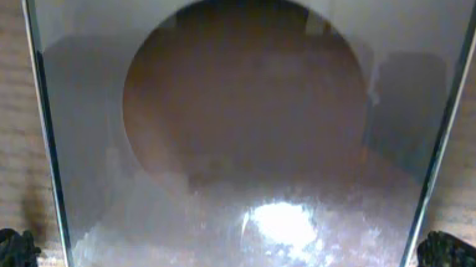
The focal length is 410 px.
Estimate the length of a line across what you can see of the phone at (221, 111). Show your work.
True size ≈ 8.7 cm
Edge pixels: (41, 111), (454, 111)
Size in the image = 454 - 41 = 413 px
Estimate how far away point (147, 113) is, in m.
0.084
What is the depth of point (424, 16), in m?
0.077
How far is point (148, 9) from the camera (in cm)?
7.6
